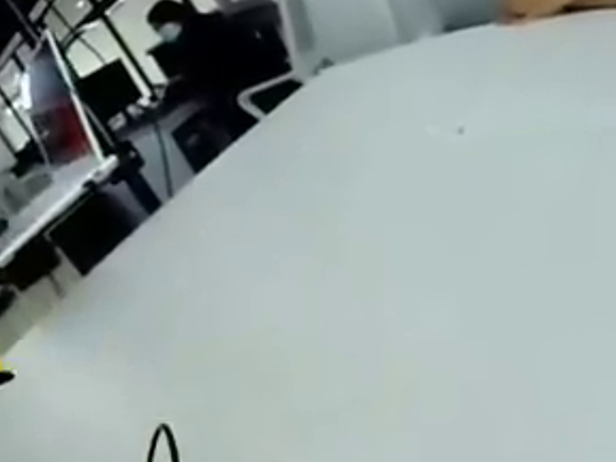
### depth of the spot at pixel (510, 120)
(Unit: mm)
Estimated at 471mm.

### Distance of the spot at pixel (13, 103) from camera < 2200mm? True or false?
False

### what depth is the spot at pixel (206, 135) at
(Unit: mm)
That's 2105mm.

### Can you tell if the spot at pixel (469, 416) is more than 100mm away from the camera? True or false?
True

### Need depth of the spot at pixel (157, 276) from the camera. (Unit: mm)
Approximately 497mm.

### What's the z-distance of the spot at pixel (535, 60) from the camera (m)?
The camera is 0.606m from the spot at pixel (535, 60).

